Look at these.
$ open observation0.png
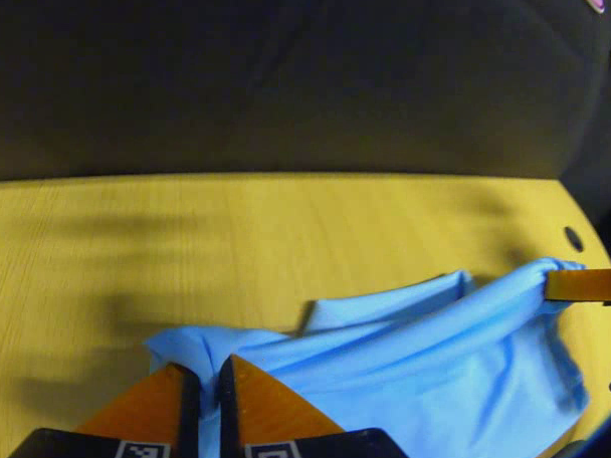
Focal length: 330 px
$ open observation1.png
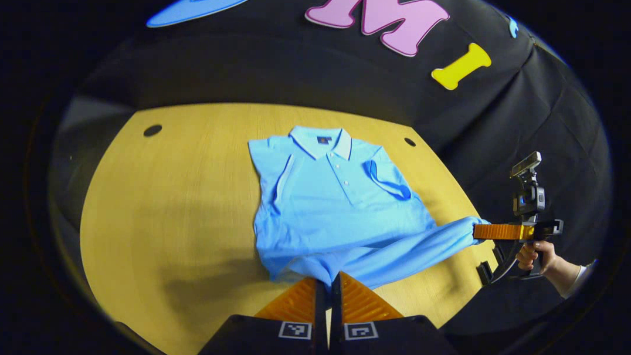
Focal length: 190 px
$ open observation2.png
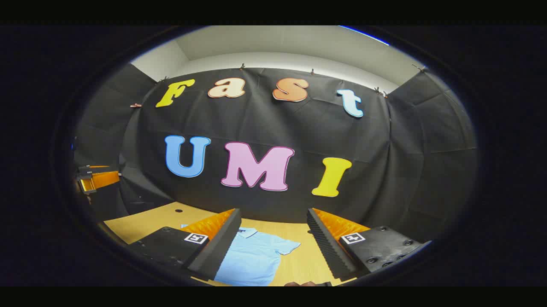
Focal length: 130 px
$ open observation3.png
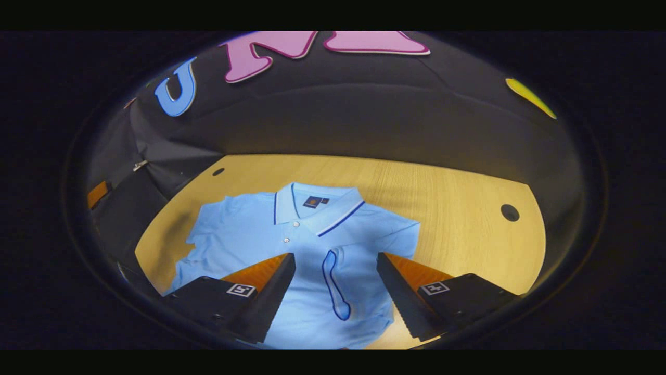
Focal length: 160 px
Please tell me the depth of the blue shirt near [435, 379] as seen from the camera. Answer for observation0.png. 186 mm.
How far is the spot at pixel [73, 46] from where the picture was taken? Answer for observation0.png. 99 mm.
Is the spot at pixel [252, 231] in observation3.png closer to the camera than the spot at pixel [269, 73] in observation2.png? Yes.
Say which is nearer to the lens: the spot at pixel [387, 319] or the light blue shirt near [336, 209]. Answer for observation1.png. The spot at pixel [387, 319].
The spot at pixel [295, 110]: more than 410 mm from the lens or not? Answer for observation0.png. No.
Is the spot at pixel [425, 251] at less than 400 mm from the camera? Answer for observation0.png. Yes.
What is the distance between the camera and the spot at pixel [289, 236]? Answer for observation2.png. 639 mm.
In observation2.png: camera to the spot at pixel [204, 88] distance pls 552 mm.
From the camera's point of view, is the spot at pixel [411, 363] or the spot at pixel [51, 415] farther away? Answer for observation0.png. The spot at pixel [411, 363].
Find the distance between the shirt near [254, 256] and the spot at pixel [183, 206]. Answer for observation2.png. 640 mm.
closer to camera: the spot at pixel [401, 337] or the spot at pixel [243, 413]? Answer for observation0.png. The spot at pixel [243, 413].
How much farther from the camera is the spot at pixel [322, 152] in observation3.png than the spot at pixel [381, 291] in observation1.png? 166 mm.
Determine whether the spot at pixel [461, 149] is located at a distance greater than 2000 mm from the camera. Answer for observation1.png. No.
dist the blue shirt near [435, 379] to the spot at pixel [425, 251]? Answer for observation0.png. 126 mm.
